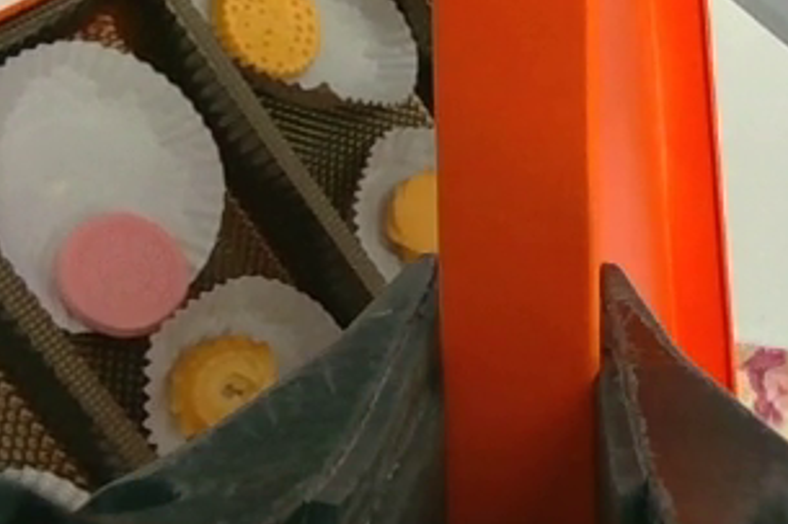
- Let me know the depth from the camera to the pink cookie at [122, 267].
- 38.8 cm or so.
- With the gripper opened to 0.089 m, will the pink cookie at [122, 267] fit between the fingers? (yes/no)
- Yes
